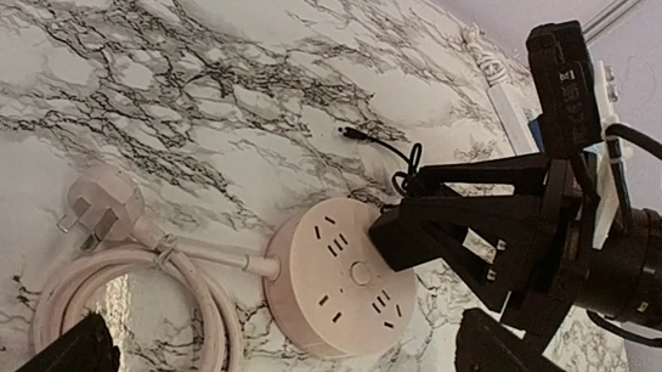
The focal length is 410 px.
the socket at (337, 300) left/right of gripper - right
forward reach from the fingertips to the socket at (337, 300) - 9.2 cm
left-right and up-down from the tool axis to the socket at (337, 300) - 3.0 cm right and 9.0 cm down
